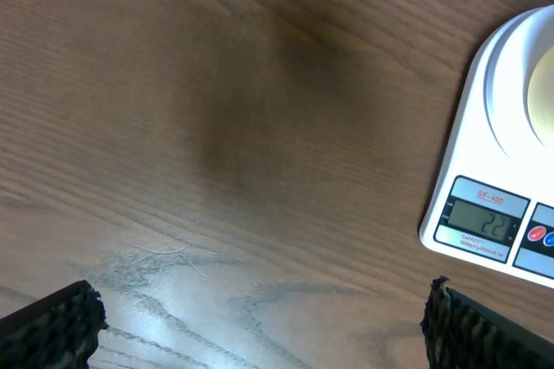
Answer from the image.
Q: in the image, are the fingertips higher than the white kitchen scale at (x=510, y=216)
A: nope
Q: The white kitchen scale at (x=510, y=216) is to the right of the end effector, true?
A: yep
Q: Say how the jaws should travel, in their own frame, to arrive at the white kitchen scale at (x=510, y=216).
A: 0.195 m to the right, 0.066 m down, 0.158 m forward
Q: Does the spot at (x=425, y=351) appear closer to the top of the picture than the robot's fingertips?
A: nope
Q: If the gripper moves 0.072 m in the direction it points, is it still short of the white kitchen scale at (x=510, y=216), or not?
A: yep
